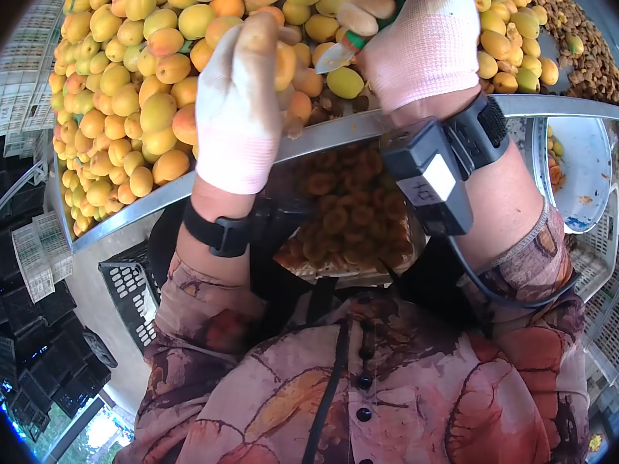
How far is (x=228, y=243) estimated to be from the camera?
0.180 meters

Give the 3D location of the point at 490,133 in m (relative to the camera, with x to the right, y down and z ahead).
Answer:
(0.097, -0.053, 0.092)

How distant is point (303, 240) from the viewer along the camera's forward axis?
1.577ft

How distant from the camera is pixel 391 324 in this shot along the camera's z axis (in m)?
0.210

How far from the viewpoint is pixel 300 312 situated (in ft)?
1.022

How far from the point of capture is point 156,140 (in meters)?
0.222

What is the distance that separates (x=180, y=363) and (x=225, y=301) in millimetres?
81

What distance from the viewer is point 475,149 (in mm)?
103

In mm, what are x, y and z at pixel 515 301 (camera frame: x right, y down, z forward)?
(164, 58, 131)

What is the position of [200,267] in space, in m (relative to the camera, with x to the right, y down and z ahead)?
(-0.092, 0.030, 0.186)

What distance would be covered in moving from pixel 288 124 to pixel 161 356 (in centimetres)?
26.0

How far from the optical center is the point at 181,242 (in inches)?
7.24

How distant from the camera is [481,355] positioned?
14.0 cm

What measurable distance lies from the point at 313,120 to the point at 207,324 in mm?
232

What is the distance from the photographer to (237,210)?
172mm
